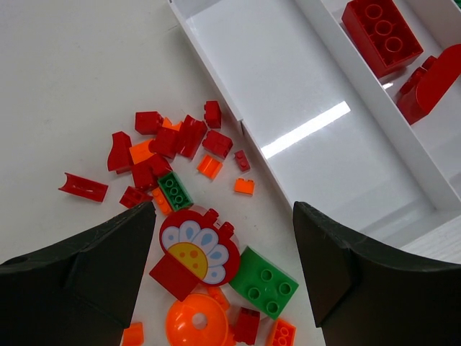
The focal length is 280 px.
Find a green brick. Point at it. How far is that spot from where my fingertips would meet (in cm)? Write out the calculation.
Where the fingertips would meet: at (221, 207), depth ≈ 14.9 cm
Green brick: at (266, 282), depth ≈ 20.6 cm
Forward = object depth - fingertip depth = 20.6 - 14.9 = 5.7 cm
Right of the fingertips ≈ 3.1 cm
Down from the fingertips ≈ 6.1 cm
Total distance = √(forward² + right² + down²) = √(5.7² + 3.1² + 6.1²) = 8.9 cm
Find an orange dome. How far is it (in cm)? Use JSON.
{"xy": [198, 324], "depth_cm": 21.6}
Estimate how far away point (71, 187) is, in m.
0.239
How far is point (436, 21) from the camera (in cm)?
22.8
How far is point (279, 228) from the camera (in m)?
0.230
